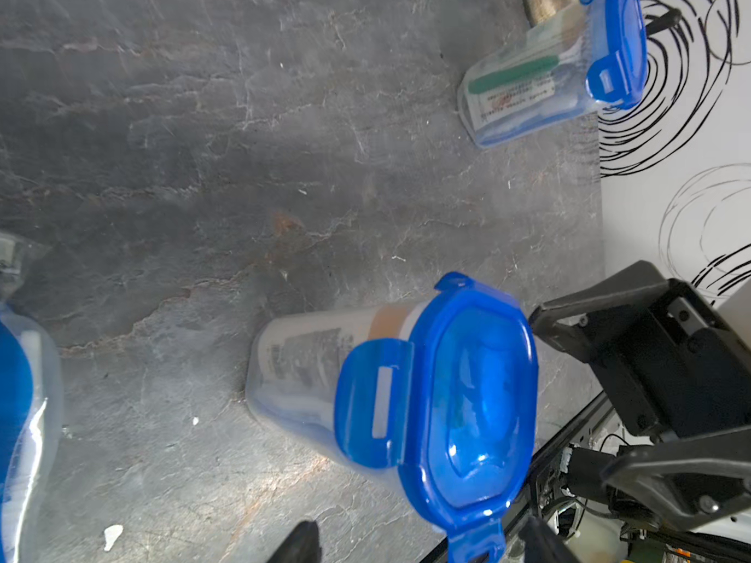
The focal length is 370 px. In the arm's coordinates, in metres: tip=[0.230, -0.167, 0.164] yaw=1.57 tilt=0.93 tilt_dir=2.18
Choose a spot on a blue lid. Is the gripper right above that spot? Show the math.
Blue lid: pixel (450, 428)
Going straight down, the gripper lands at: (209, 426)
Offset right in the picture ≈ 0.024 m
Offset up in the picture ≈ 0.019 m
Picture right, in the arm's axes = (cos(yaw), sin(yaw)) = (cos(1.57), sin(1.57)) = (0.001, 1.000)
Picture up, in the arm's axes = (-sin(yaw), cos(yaw)) = (-1.000, 0.001)
Move = offset right × picture right + offset up × picture up = 0.024 × (0.001, 1.000) + 0.019 × (-1.000, 0.001) = (-0.019, 0.024) m
Target = tip + move = (0.230, -0.167) + (-0.019, 0.024) = (0.211, -0.143) m
Distance to move = √((-0.019)² + 0.024²) = 0.031 m
Lined up (within 0.02 m)? 0.031 ≥ 0.02, so no
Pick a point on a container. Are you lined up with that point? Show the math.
Container: pixel (574, 68)
Going straight down, the gripper lands at: (209, 426)
Offset right in the picture ≈ 0.222 m
Offset up in the picture ≈ 0.239 m
Picture right, in the arm's axes = (cos(yaw), sin(yaw)) = (cos(1.57), sin(1.57)) = (0.001, 1.000)
Picture up, in the arm's axes = (-sin(yaw), cos(yaw)) = (-1.000, 0.001)
Move = offset right × picture right + offset up × picture up = 0.222 × (0.001, 1.000) + 0.239 × (-1.000, 0.001) = (-0.239, 0.222) m
Target = tip + move = (0.230, -0.167) + (-0.239, 0.222) = (-0.009, 0.055) m
Distance to move = √((-0.239)² + 0.222²) = 0.326 m
Lined up (within 0.02 m)? 0.326 ≥ 0.02, so no
